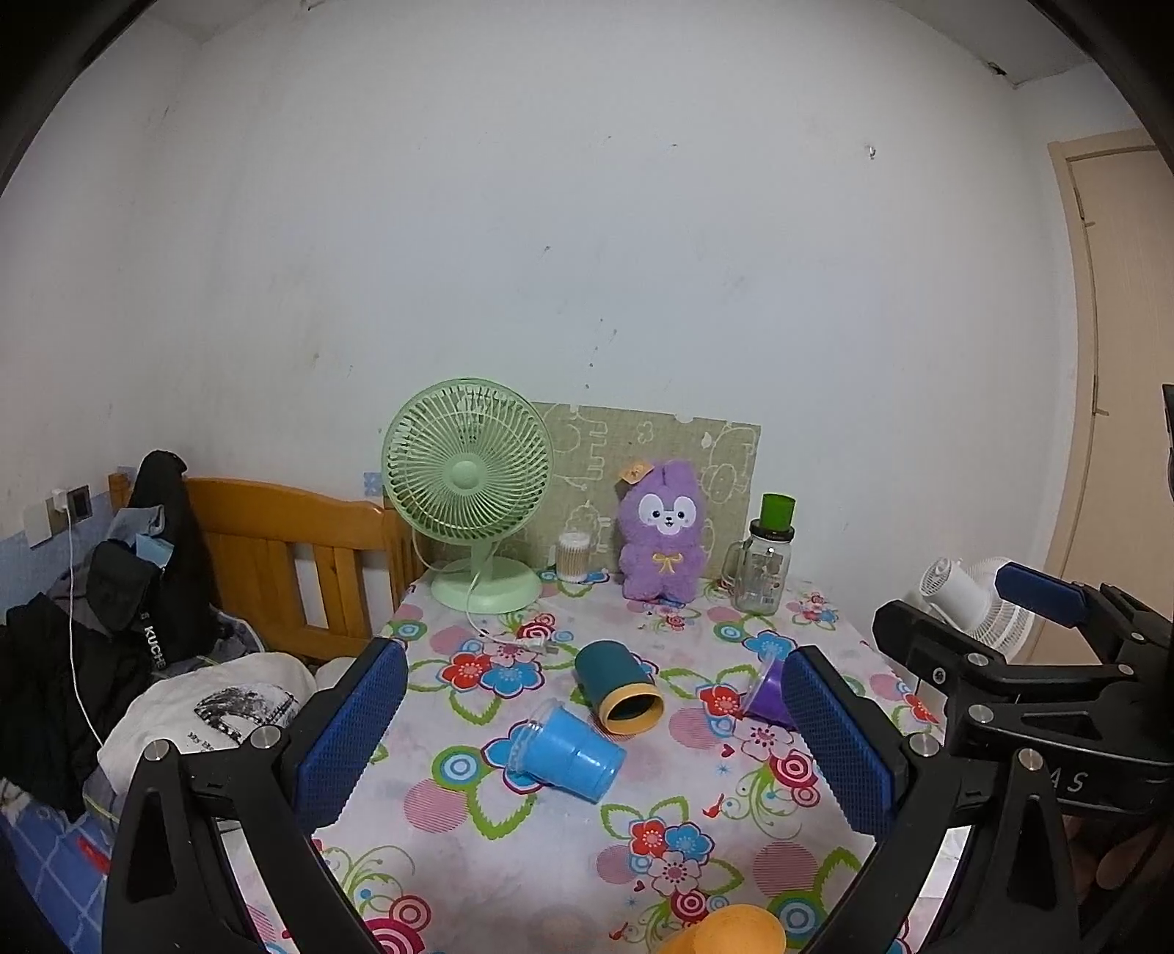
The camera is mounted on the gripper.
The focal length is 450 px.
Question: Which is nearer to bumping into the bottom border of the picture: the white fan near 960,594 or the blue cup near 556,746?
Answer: the blue cup

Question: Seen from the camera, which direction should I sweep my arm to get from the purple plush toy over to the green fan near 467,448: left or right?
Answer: left

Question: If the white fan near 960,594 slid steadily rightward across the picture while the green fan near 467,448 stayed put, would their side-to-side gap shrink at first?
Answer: no

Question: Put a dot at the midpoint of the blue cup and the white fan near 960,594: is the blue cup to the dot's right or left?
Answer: left

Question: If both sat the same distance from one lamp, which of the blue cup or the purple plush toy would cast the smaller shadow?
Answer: the blue cup

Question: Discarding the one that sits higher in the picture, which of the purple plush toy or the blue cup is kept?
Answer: the blue cup

